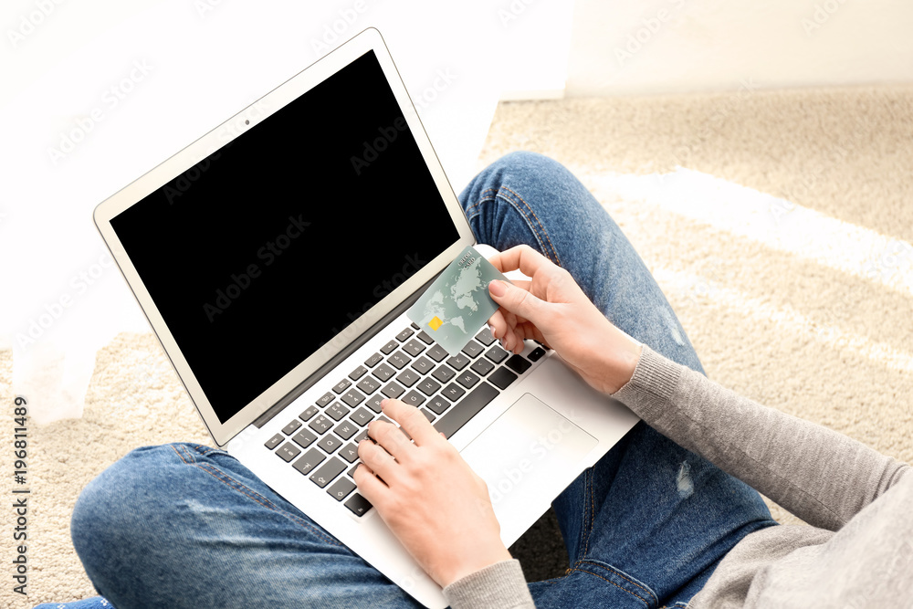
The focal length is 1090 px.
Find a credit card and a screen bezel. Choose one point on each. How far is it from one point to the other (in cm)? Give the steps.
Credit card: pixel (457, 301), depth ≈ 94.4 cm
Screen bezel: pixel (221, 141), depth ≈ 86.6 cm
Difference across the image ≈ 22.7 cm
Depth difference = 94.4 - 86.6 = 7.8 cm
Distance = sqrt(difference across the image^2 + depth difference^2) = sqrt(22.7^2 + 7.8^2) = 24.0 cm
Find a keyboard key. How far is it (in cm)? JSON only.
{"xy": [466, 409], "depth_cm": 94.4}
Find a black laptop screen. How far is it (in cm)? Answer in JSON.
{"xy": [287, 235], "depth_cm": 91.8}
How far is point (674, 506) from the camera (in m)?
0.95
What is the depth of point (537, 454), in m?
0.92
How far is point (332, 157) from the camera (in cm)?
92.8
